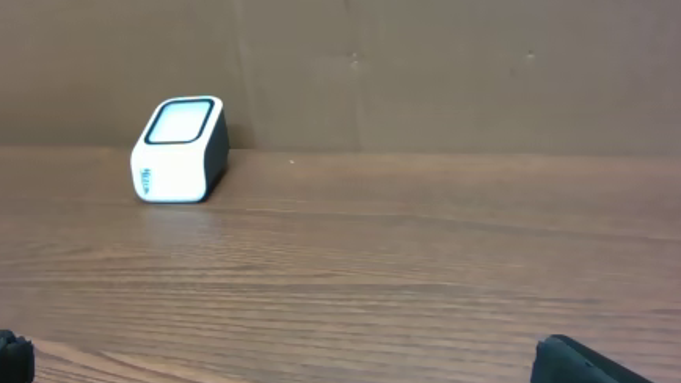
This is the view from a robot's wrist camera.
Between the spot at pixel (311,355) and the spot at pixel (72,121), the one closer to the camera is the spot at pixel (311,355).
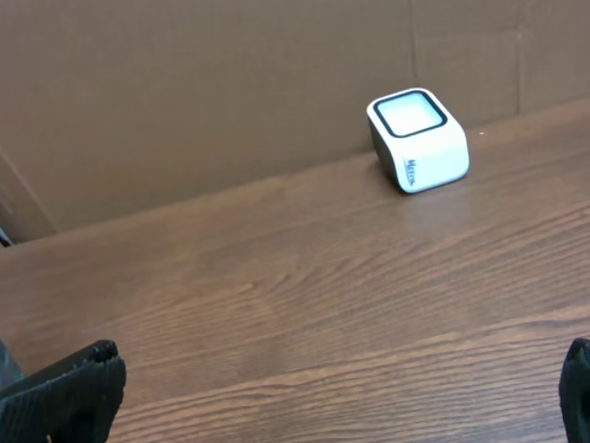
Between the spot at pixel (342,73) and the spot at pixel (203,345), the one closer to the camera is the spot at pixel (203,345).
